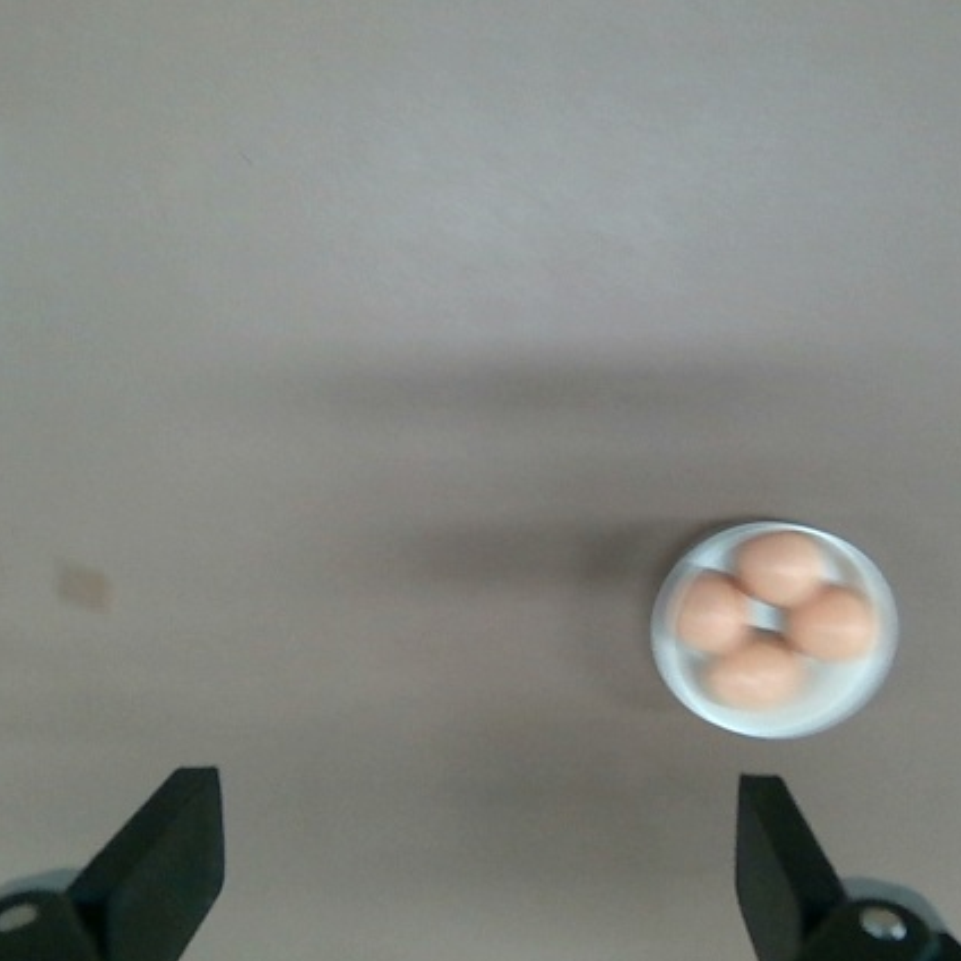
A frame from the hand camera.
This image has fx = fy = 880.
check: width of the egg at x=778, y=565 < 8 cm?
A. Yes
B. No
A.
